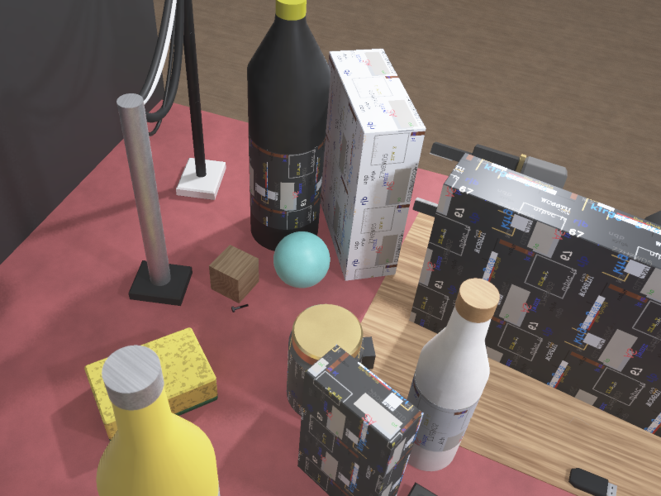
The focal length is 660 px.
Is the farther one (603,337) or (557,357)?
(557,357)

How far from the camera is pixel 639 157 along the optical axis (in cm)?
262.1

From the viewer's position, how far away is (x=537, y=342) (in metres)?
0.686

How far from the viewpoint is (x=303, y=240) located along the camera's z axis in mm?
755

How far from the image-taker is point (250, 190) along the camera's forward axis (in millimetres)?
798

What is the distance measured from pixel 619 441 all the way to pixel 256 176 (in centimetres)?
48.1

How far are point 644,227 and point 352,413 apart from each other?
31.7 cm

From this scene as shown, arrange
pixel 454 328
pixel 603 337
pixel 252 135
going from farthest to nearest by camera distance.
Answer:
pixel 252 135 > pixel 603 337 > pixel 454 328

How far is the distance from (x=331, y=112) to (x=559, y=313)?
339 mm

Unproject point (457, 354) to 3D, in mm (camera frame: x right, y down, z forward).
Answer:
(101, 84, 525)

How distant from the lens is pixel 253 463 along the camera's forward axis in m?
0.635

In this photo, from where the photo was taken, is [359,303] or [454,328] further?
[359,303]

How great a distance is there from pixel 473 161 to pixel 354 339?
0.209 m

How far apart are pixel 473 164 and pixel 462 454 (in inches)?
11.25

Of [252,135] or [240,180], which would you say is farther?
[240,180]

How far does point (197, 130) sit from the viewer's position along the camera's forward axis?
84.3 cm

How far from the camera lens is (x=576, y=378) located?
69.0cm

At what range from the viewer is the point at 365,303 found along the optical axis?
783 millimetres

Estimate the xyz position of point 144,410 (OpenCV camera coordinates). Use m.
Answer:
(-0.100, 0.087, 0.356)

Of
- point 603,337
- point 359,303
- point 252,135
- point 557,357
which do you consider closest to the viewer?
point 603,337

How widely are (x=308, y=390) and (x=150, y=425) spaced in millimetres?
185

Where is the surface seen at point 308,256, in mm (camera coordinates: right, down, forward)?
(-25, 10, 748)

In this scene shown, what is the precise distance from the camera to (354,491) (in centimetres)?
57.2
